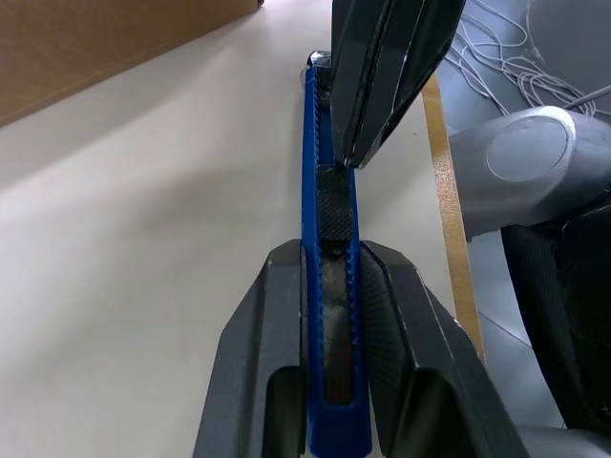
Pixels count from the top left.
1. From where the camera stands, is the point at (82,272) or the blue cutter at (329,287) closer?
Closer: the blue cutter at (329,287)
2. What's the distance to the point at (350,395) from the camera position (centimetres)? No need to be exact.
Roughly 8 cm from the viewpoint.
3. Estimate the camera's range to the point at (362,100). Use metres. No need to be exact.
Approximately 0.09 m.
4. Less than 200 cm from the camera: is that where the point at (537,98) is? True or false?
True.
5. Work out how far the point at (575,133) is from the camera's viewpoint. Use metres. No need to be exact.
Its depth is about 0.26 m.
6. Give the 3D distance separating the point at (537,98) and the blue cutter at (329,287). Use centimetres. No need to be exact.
It's about 119 cm.
